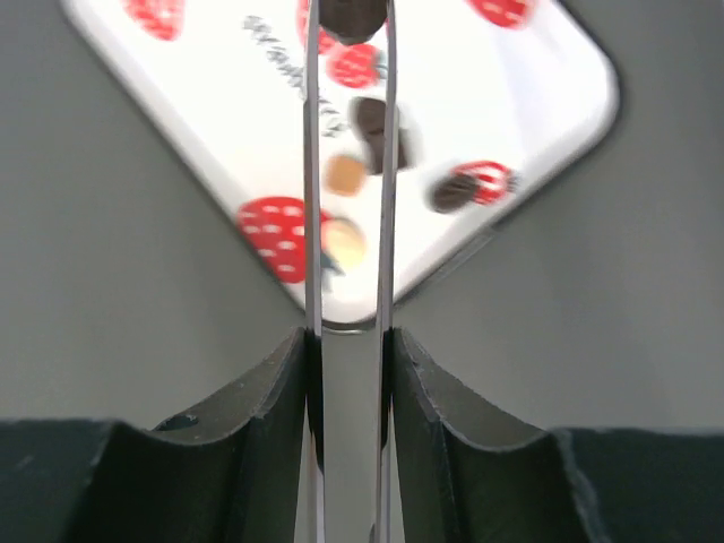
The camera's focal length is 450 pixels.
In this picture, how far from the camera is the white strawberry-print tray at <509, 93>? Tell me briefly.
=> About 297 mm.
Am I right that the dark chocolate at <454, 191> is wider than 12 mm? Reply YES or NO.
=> YES.
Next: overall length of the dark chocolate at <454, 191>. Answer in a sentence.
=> I'd say 34 mm.
